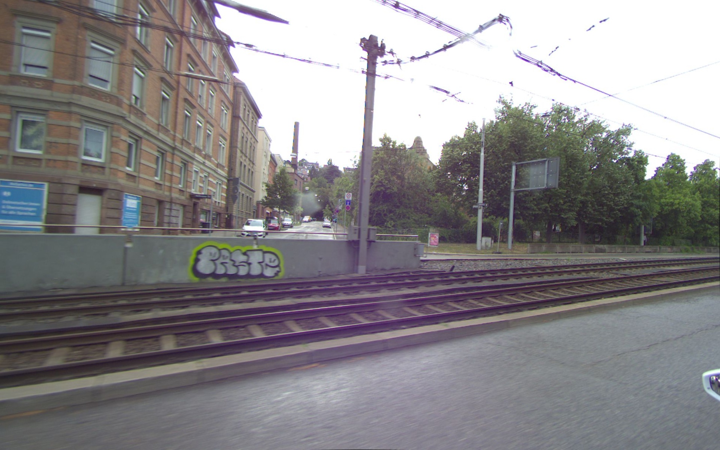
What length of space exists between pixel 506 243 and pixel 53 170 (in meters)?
30.8

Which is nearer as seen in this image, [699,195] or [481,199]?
[481,199]

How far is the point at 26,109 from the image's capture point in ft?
54.1

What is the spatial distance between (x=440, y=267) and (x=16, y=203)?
18533mm

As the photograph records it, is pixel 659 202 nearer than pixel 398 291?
No

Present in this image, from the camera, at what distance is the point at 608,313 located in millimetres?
6826

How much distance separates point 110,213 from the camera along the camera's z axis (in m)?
18.1

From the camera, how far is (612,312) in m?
6.89

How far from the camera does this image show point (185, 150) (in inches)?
1059

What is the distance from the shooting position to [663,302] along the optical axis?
8.18 m

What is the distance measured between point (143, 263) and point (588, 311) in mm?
10518

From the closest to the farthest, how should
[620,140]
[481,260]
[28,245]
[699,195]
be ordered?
[28,245] → [481,260] → [620,140] → [699,195]

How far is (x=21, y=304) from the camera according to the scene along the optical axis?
7.32m

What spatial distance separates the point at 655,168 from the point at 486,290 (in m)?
56.2

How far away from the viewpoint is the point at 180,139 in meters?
26.0

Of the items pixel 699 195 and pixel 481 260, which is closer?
pixel 481 260

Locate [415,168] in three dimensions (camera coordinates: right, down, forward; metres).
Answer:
(5.49, -5.98, 38.49)

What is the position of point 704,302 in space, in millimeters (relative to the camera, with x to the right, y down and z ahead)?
(7546, 1585, 8148)

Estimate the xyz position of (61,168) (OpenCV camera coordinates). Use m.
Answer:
(-13.69, -2.58, 16.79)

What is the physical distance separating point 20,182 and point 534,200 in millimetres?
36850

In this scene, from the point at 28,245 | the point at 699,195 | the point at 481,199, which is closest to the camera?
the point at 28,245

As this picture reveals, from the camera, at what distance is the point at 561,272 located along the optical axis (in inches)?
508

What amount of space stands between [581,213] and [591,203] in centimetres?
227
